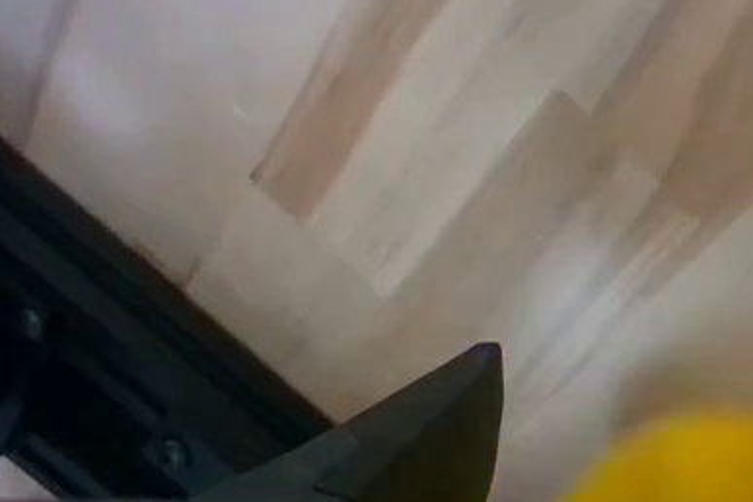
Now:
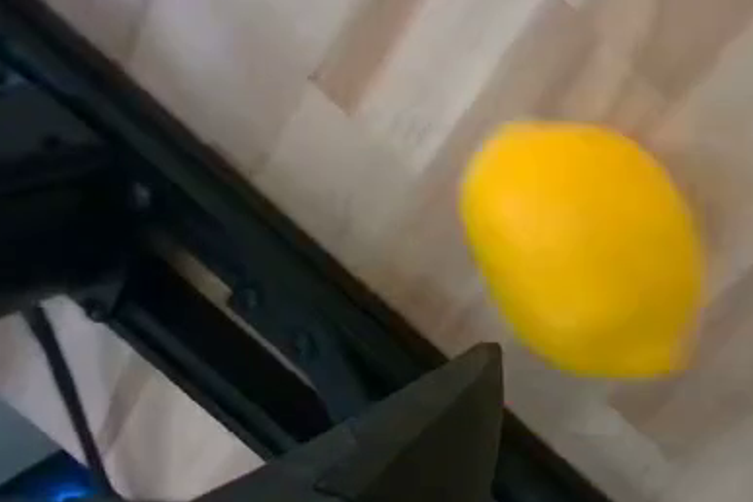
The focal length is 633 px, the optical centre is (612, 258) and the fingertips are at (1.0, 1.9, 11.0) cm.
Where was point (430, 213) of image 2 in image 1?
[403, 339]
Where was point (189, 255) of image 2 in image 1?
[107, 375]
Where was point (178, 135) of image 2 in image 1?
[91, 238]
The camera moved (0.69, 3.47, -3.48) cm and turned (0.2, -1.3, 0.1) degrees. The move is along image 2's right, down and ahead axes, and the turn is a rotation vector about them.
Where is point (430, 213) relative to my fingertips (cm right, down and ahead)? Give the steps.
In image 1: (403, 339)
Lens distortion: small
Corrected for the turn = (403, 339) rotated by (-0.2, 1.3, -0.1) degrees = (419, 341)
Shift in y = 341 - 213 = 128 px
Pixels from centre = 341 - 258 = 83 px
Depth = (focal length * move down - pixels from centre * move ahead) / shift = (633 * 3.47 - 83 * (-3.48)) / 128 = (2196.51 - (-288.84)) / 128 = 2485.35 / 128 = 19.4 cm
Right of the camera = (x - centre x) * depth / focal length = (430 - 612) * 19.4 / 633 = -5.6 cm
Down from the camera = (y - centre y) * depth / focal length = (213 - 258) * 19.4 / 633 = -1.4 cm
Offset = (right, down, depth) - fingertips = (-5.6, -1.4, 19.4) - (1.0, 1.9, 11.0) = (-6.6, -3.3, 8.4) cm
Between the fingers? no
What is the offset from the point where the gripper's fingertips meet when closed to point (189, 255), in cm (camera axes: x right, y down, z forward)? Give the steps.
In image 1: (107, 375)
Lens distortion: small
Corrected for the turn = (107, 375) rotated by (-0.2, 1.3, -0.1) degrees = (130, 376)
Shift in y = 376 - 255 = 121 px
Pixels from centre = 376 - 258 = 118 px
Depth = (focal length * move down - pixels from centre * move ahead) / shift = (633 * 3.47 - 118 * (-3.48)) / 121 = (2196.51 - (-410.64)) / 121 = 2607.15 / 121 = 21.5 cm
Right of the camera ~ -14.5 cm
Down from the camera ~ -0.1 cm
Offset = (right, down, depth) - fingertips = (-14.5, -0.1, 21.5) - (1.0, 1.9, 11.0) = (-15.5, -2.0, 10.5) cm
Between the fingers? no
